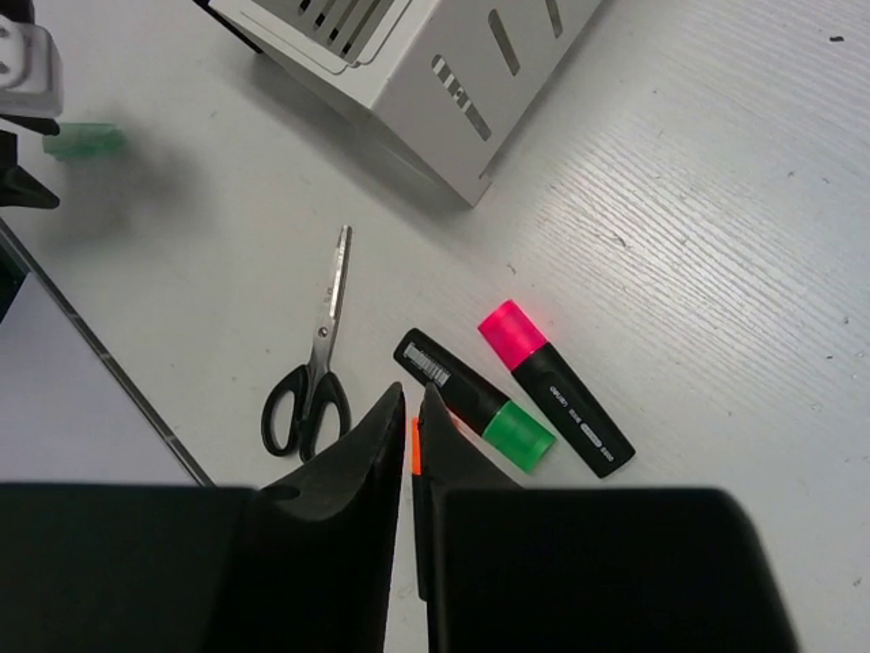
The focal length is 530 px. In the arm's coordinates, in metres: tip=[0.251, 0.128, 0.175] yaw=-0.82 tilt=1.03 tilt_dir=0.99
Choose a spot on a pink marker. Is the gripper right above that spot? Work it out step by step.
Pink marker: pixel (549, 388)
Spot straight below the gripper: (525, 391)
Error right in the image ≈ 0.013 m
Error up in the image ≈ 0.003 m
Image right, in the arm's axes = (cos(yaw), sin(yaw)) = (cos(-0.82), sin(-0.82)) = (0.682, -0.731)
Image up, in the arm's axes = (-sin(yaw), cos(yaw)) = (0.731, 0.682)
Move = error right · image right + error up · image up = 0.013 · (0.682, -0.731) + 0.003 · (0.731, 0.682) = (0.011, -0.007) m
New position = tip + move = (0.251, 0.128) + (0.011, -0.007) = (0.262, 0.121) m
Length of the move = √(0.011² + (-0.007)²) = 0.013 m
Lined up (within 0.02 m)? 0.013 < 0.02, so yes
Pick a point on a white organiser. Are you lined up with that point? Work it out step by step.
White organiser: pixel (409, 67)
Spot straight below the gripper: (525, 391)
Error right in the image ≈ -0.020 m
Error up in the image ≈ 0.125 m
Image right, in the arm's axes = (cos(yaw), sin(yaw)) = (cos(-0.82), sin(-0.82)) = (0.682, -0.731)
Image up, in the arm's axes = (-sin(yaw), cos(yaw)) = (0.731, 0.682)
Move = error right · image right + error up · image up = -0.020 · (0.682, -0.731) + 0.125 · (0.731, 0.682) = (0.078, 0.100) m
New position = tip + move = (0.251, 0.128) + (0.078, 0.100) = (0.329, 0.228) m
Length of the move = √(0.078² + 0.100²) = 0.127 m
Lined up (within 0.02 m)? 0.127 ≥ 0.02, so no
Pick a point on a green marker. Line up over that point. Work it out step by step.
Green marker: pixel (476, 402)
Spot straight below the gripper: (525, 391)
Error right in the image ≈ -0.027 m
Error up in the image ≈ -0.006 m
Image right, in the arm's axes = (cos(yaw), sin(yaw)) = (cos(-0.82), sin(-0.82)) = (0.682, -0.731)
Image up, in the arm's axes = (-sin(yaw), cos(yaw)) = (0.731, 0.682)
Move = error right · image right + error up · image up = -0.027 · (0.682, -0.731) + (-0.006) · (0.731, 0.682) = (-0.023, 0.016) m
New position = tip + move = (0.251, 0.128) + (-0.023, 0.016) = (0.228, 0.144) m
Length of the move = √((-0.023)² + 0.016²) = 0.028 m
Already lined up (within 0.02 m)? 0.028 ≥ 0.02, so no
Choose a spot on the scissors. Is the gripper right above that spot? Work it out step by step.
Scissors: pixel (314, 362)
Spot straight below the gripper: (525, 391)
Error right in the image ≈ -0.141 m
Error up in the image ≈ 0.017 m
Image right, in the arm's axes = (cos(yaw), sin(yaw)) = (cos(-0.82), sin(-0.82)) = (0.682, -0.731)
Image up, in the arm's axes = (-sin(yaw), cos(yaw)) = (0.731, 0.682)
Move = error right · image right + error up · image up = -0.141 · (0.682, -0.731) + 0.017 · (0.731, 0.682) = (-0.084, 0.115) m
New position = tip + move = (0.251, 0.128) + (-0.084, 0.115) = (0.167, 0.243) m
Length of the move = √((-0.084)² + 0.115²) = 0.142 m
Lined up (within 0.02 m)? 0.142 ≥ 0.02, so no
